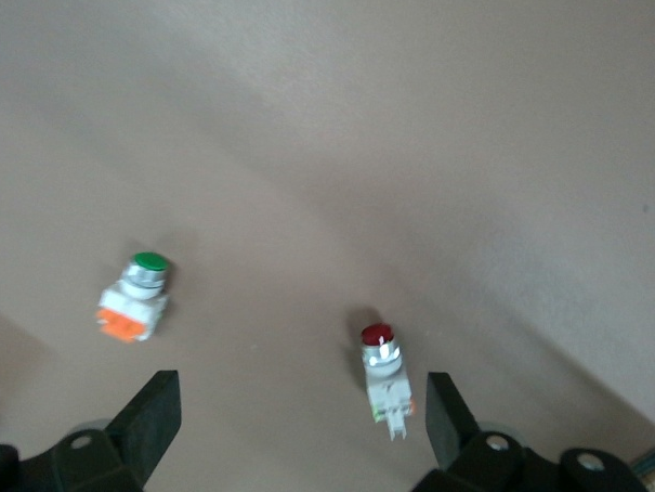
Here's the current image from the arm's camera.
(1) Which appears later when sweeping across the photo from left to right, the red button @ 383,375 or the green cap @ 151,261?
Solution: the red button
(2) If a divider were set up midway between the green cap @ 151,261 and the red button @ 383,375, which compartment would the green cap @ 151,261 end up in, from the camera's view: left or right?
Solution: left
(3) Scanning the photo bottom row first and moving up, which gets encountered later, the red button @ 383,375 or the green cap @ 151,261?
Solution: the green cap
